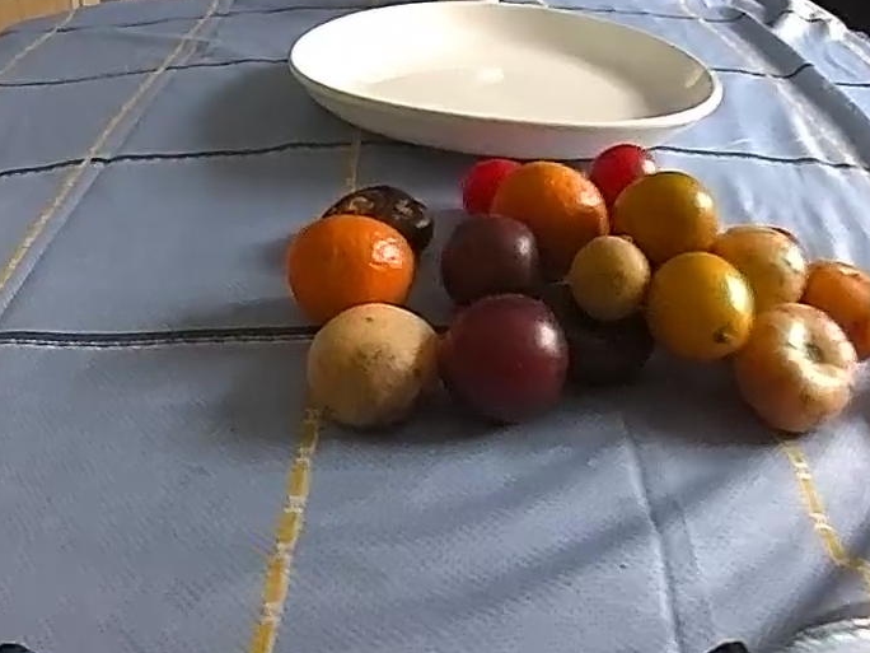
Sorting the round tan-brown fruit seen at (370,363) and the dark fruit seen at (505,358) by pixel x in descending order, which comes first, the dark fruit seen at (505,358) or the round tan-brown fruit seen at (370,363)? The dark fruit.
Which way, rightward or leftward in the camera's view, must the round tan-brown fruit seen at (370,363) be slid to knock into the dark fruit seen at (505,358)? Rightward.
